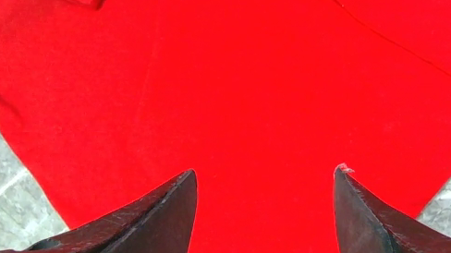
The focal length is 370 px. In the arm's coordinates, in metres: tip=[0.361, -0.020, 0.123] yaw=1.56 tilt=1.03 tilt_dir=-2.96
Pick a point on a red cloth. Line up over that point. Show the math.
Red cloth: pixel (214, 64)
Where the gripper would land: (318, 181)
Offset right in the picture: about -0.081 m
Offset up in the picture: about 0.091 m
Picture right, in the arm's axes = (cos(yaw), sin(yaw)) = (cos(1.56), sin(1.56)) = (0.011, 1.000)
Picture up, in the arm's axes = (-sin(yaw), cos(yaw)) = (-1.000, 0.011)
Move = offset right * picture right + offset up * picture up = -0.081 * (0.011, 1.000) + 0.091 * (-1.000, 0.011) = (-0.092, -0.080) m
Goal = tip + move = (0.361, -0.020) + (-0.092, -0.080) = (0.269, -0.100) m
Length of the move = sqrt((-0.092)^2 + (-0.080)^2) = 0.122 m
Lined up before moving (within 0.02 m)? 0.122 >= 0.02, so no
